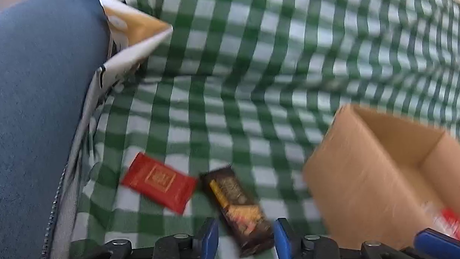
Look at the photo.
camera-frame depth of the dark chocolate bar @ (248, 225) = 297 mm
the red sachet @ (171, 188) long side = 79 mm
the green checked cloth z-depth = 477 mm
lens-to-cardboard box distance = 273 mm
